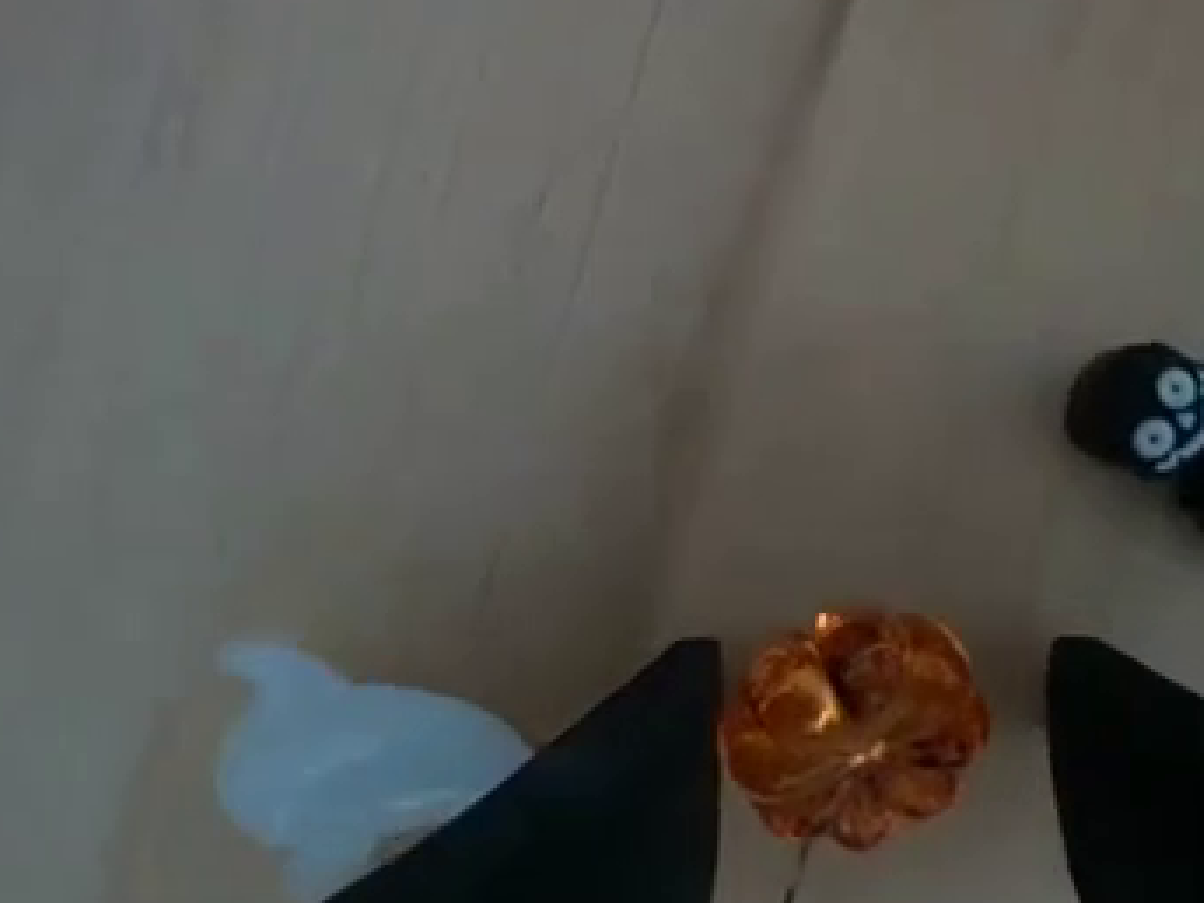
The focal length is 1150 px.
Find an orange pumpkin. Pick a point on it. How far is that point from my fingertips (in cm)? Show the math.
Where the fingertips would meet: at (877, 686), depth ≈ 10.9 cm
Orange pumpkin: at (855, 726), depth ≈ 9.8 cm
Forward = object depth - fingertip depth = 9.8 - 10.9 = -1.1 cm
Right of the fingertips ≈ -0.3 cm
Down from the fingertips ≈ 0.2 cm
Total distance = √(forward² + right² + down²) = √((-1.1)² + (-0.3)² + 0.2²) = 1.2 cm
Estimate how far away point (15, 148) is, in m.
0.10
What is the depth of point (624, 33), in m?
0.10
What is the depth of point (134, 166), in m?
0.10
